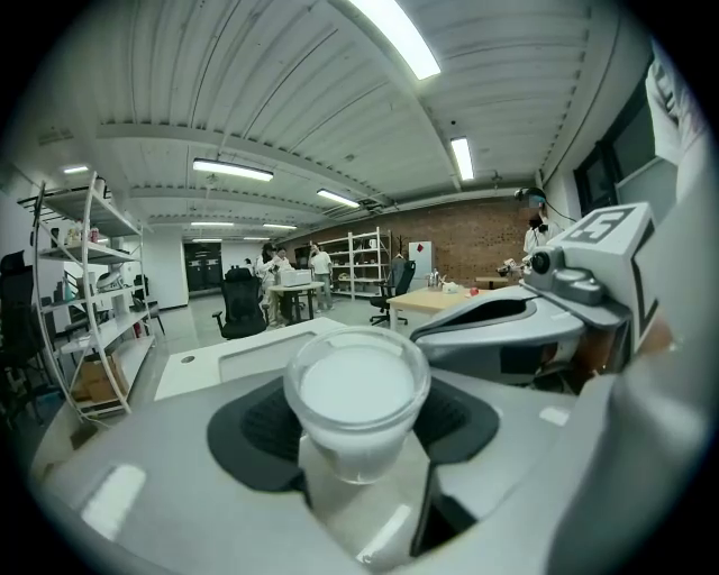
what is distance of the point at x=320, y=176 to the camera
6.6ft.
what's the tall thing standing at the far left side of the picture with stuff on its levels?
a metal shelving rack
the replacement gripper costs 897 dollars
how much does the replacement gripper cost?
the replacement gripper costs 897 dollars.
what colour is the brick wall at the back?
brown
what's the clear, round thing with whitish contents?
a clear cup
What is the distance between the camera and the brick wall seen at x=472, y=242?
Roughly 8.5ft from the viewpoint.
